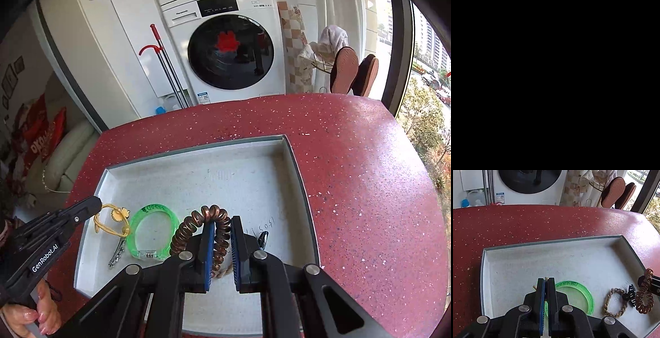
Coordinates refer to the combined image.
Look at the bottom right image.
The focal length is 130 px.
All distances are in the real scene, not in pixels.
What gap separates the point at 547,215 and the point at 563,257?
13.7 centimetres

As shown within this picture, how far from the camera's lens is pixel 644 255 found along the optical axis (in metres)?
0.315

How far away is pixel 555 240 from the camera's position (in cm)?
22.8

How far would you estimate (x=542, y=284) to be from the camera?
10.7 centimetres

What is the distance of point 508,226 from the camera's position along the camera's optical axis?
281mm

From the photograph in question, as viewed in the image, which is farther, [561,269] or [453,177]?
[453,177]

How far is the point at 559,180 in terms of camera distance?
1008 millimetres

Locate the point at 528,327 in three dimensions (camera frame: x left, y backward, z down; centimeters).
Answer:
(1.5, -6.5, 4.1)

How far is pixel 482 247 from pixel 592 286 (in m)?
0.216

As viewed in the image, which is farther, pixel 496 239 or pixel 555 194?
pixel 555 194

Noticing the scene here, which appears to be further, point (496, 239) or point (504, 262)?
point (496, 239)

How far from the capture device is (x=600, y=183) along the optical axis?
2.668 feet

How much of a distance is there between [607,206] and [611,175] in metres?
0.235

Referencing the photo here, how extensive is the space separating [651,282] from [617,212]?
1.134 ft

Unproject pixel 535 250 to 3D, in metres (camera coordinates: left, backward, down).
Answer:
(0.036, -0.228, -0.005)

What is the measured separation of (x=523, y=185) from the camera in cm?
94.1

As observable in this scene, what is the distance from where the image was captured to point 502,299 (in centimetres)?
17.9
